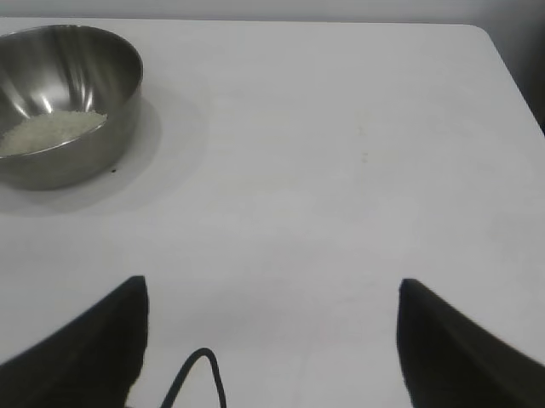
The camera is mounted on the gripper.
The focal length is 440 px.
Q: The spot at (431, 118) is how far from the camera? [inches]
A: That's 20.8in.
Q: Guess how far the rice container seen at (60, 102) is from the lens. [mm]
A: Maybe 511mm.
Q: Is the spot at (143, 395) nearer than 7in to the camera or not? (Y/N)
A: N
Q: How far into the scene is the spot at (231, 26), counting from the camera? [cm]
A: About 66.9cm.
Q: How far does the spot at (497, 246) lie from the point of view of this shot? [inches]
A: Maybe 16.0in.
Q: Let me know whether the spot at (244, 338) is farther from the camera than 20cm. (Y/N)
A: Y
